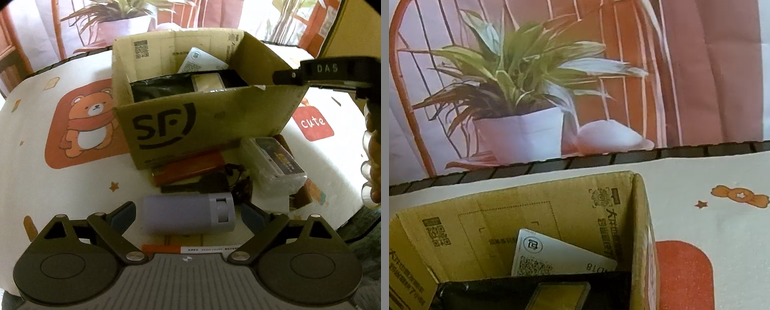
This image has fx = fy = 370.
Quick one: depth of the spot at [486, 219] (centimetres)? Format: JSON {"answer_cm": 25.5}
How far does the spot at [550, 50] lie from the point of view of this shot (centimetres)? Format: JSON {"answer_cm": 47.4}
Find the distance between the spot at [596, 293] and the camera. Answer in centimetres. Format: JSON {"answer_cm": 23.9}
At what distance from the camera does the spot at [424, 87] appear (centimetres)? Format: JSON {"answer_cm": 54.9}
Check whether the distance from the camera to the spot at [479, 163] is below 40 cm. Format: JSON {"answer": false}
